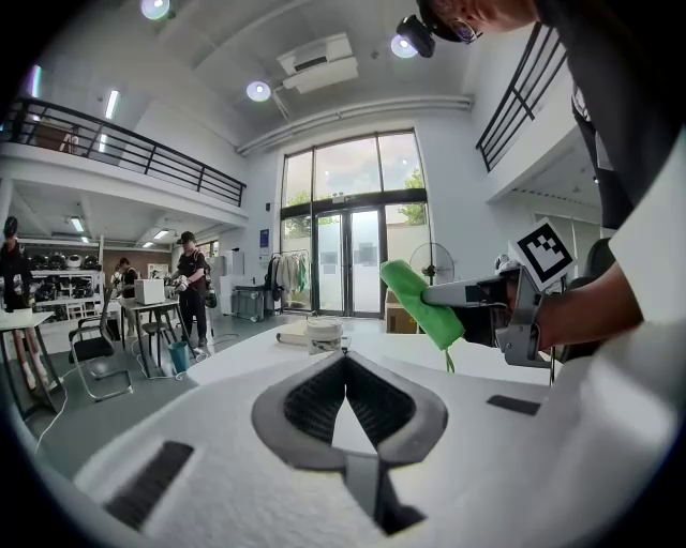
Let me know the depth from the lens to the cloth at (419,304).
Close to 0.21 m.
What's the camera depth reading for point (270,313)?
I'd estimate 3.62 m.
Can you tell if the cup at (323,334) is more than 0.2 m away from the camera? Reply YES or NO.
YES
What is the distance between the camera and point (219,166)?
Somewhere near 3.08 m.
